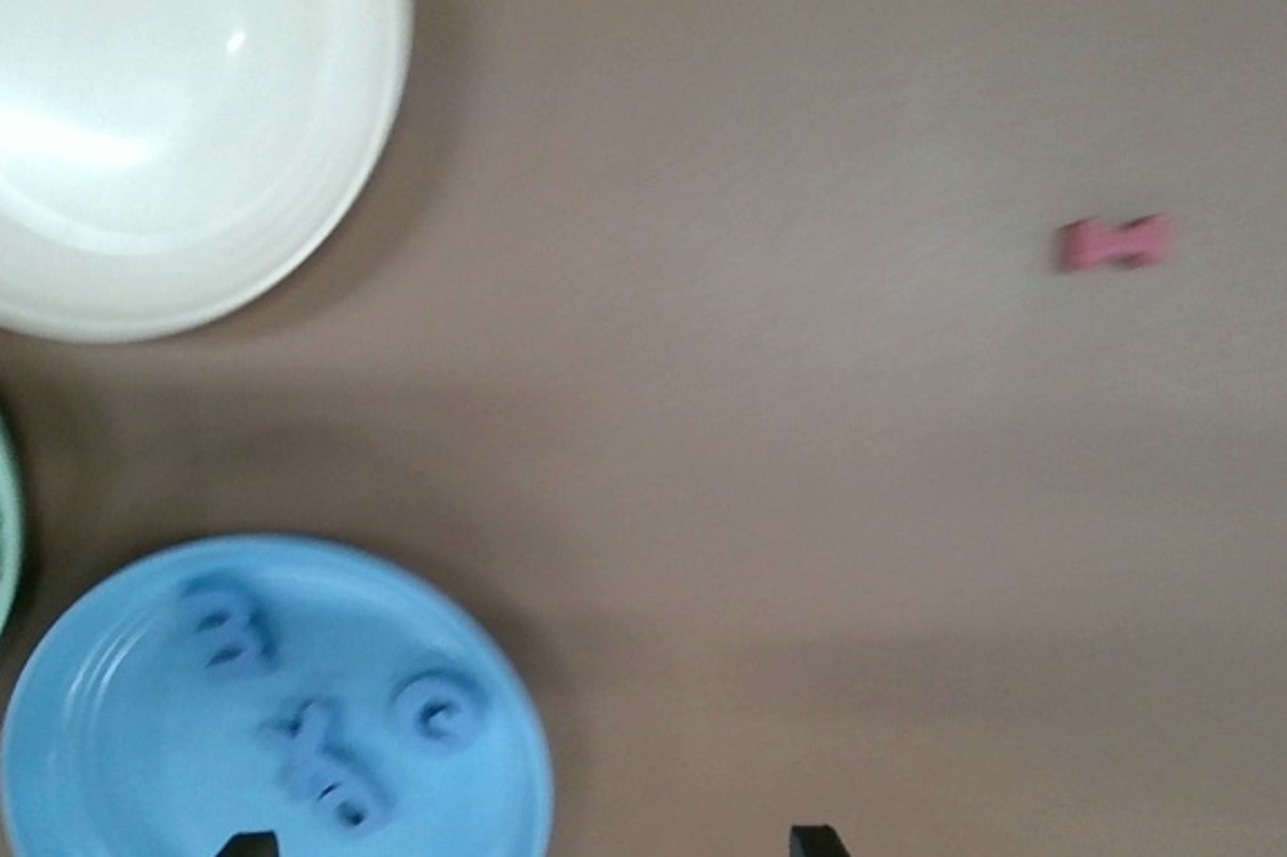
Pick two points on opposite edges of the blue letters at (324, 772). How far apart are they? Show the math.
Real span ≈ 5.2 cm
Endpoints: (294, 718), (358, 833)
Apparent span = √((358 − 294)² + (833 − 718)²) = 132 px
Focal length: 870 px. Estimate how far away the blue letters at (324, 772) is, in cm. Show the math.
Distance from the camera = focal length × real span / apparent span = 870 × 5.2 / 132 = 34.3 cm
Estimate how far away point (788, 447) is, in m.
0.317
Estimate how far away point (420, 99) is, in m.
0.286
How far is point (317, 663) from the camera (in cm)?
32.2
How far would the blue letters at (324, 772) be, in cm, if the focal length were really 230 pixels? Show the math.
Distance from the camera = focal length × real span / apparent span = 230 × 5.2 / 132 = 9.1 cm
